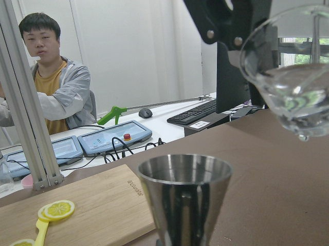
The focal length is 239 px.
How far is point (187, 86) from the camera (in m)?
2.589
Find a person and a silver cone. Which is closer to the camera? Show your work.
Person: at (51, 81), depth ≈ 135.2 cm
Silver cone: at (185, 194), depth ≈ 10.0 cm
Depths: 10.0 < 135.2
Closer to the camera: silver cone
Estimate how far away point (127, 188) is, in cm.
54.9
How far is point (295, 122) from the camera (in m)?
0.140
